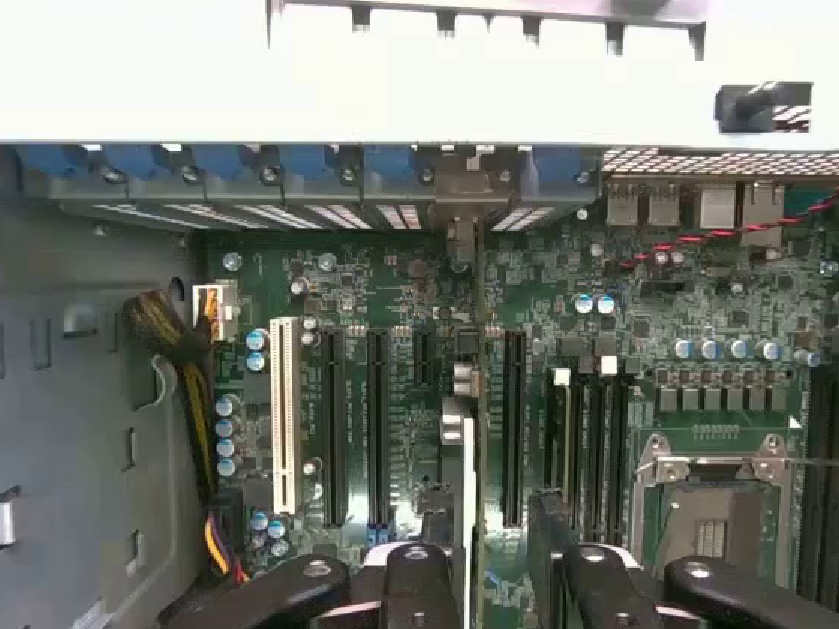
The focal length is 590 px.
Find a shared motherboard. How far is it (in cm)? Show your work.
Pixel: (598, 355)
Endpoints: (216, 464), (815, 401)
Span in the image = √((815 − 216)² + (464 − 401)²) = 602 px
Actual span ≈ 27.7 cm
Distance from the camera = focal length × actual span ÷ span in the image = 590 × 27.7 ÷ 602 = 27.1 cm
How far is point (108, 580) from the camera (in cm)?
19.5
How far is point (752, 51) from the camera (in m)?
0.278
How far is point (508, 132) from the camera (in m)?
0.113
